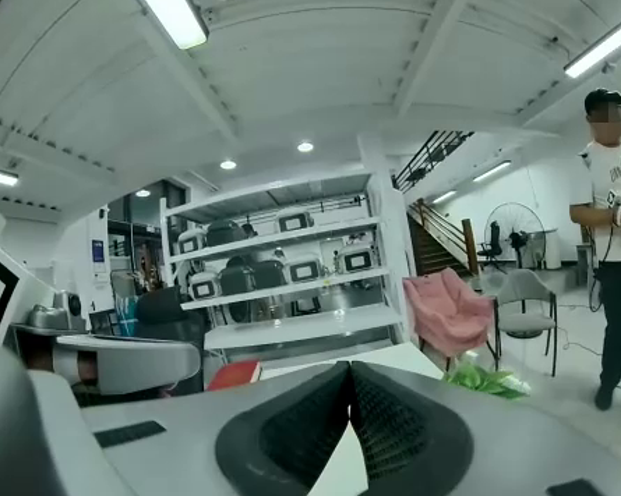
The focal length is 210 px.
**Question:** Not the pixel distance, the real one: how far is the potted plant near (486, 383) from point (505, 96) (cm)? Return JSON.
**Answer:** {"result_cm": 359}

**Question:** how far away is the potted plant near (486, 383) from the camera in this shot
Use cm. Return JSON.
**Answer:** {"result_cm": 24}

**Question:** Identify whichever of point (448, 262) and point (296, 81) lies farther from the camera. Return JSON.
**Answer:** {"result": "point (448, 262)"}

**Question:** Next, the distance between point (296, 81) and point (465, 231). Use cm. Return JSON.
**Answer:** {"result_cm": 458}

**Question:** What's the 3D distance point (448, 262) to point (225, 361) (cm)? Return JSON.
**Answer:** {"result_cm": 503}

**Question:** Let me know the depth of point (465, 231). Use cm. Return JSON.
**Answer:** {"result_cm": 413}

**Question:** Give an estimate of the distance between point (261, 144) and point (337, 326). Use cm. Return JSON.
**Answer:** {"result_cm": 220}

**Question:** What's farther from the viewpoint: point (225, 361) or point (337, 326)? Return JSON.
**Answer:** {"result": "point (225, 361)"}

